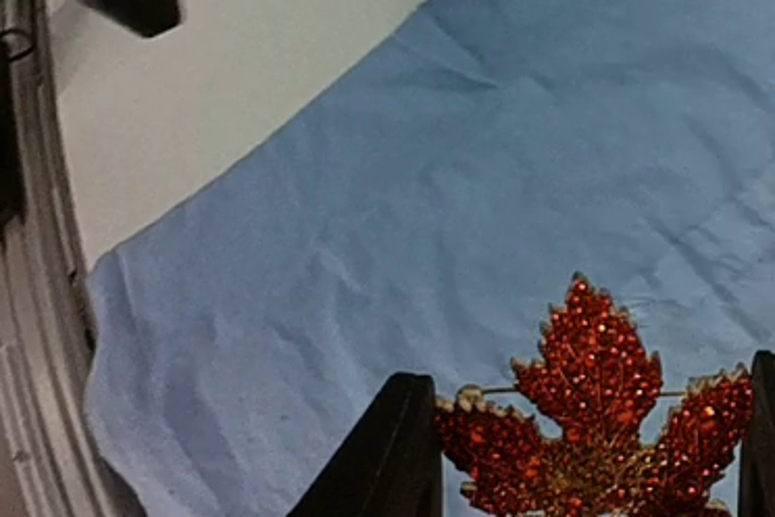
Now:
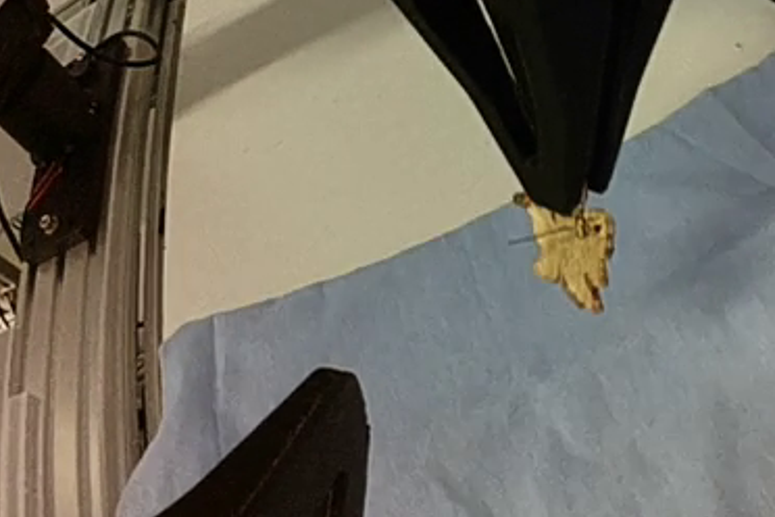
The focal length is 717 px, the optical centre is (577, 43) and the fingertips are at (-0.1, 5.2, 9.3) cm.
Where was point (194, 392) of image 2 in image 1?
[116, 305]
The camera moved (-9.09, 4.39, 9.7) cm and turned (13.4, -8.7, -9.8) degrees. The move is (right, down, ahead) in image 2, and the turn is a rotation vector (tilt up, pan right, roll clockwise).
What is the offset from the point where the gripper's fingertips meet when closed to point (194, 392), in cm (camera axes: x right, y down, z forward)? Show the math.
Match in image 1: (116, 305)
Lens distortion: too large to triangulate
Depth ~ 26.8 cm
Right of the camera ~ -17.4 cm
Down from the camera ~ 15.9 cm
Offset = (right, down, depth) - fingertips = (-17.4, 15.9, 26.8) - (-0.1, 5.2, 9.3) = (-17.3, 10.7, 17.5) cm
Between the fingers? no
